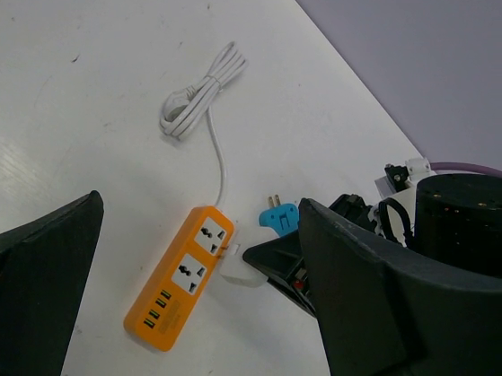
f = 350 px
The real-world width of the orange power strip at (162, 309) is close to 5.6 cm.
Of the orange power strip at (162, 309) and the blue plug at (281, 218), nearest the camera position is the orange power strip.
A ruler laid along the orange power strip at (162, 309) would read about 15.7 cm.
